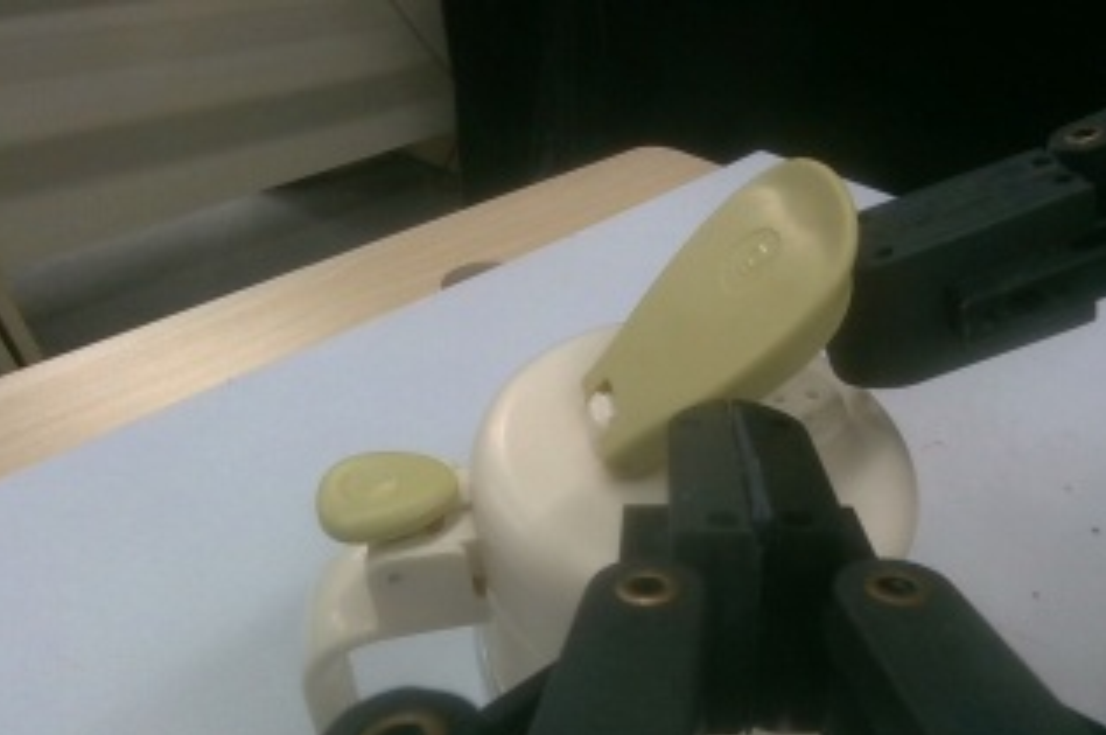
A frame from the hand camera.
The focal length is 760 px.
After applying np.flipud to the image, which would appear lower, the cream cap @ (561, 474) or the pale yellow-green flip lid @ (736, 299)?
the pale yellow-green flip lid
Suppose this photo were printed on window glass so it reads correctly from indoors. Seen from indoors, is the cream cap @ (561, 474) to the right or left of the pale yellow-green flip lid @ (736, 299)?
left
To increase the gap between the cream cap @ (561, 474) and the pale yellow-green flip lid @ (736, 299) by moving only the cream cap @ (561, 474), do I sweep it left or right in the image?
left
